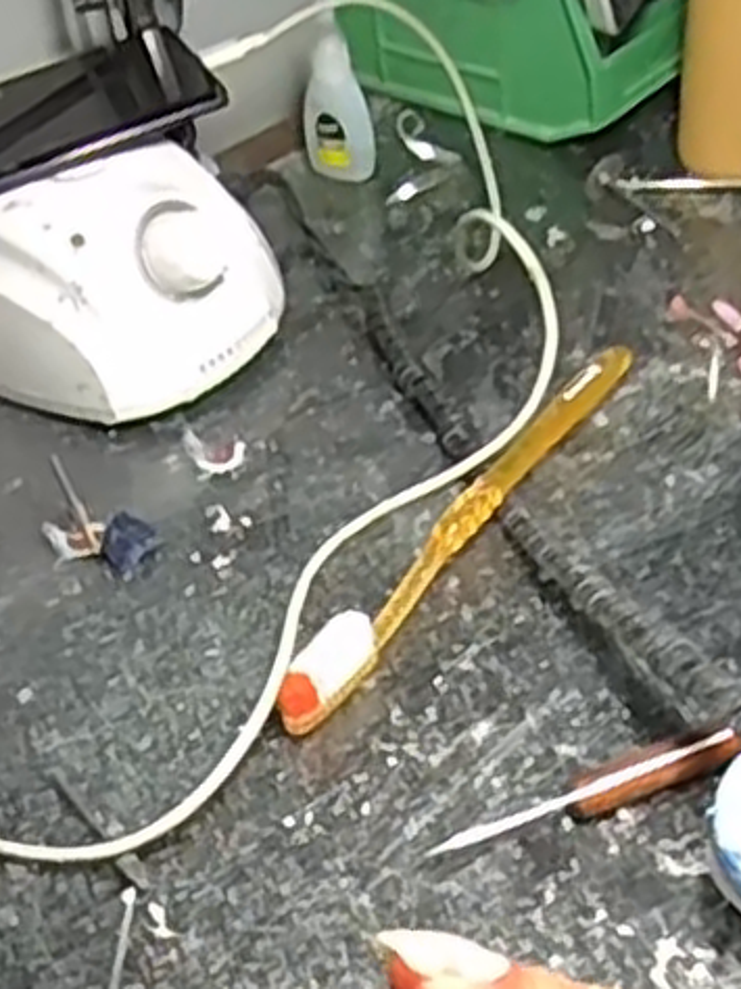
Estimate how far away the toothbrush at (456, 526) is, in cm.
42.7
